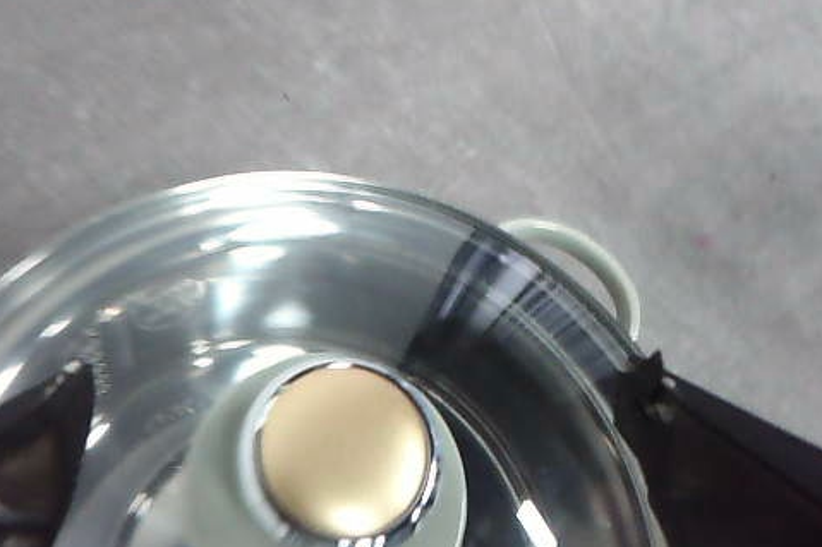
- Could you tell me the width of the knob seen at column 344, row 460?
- 4.2 centimetres
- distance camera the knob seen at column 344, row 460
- 18.3 centimetres
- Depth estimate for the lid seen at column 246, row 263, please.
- 30.1 centimetres
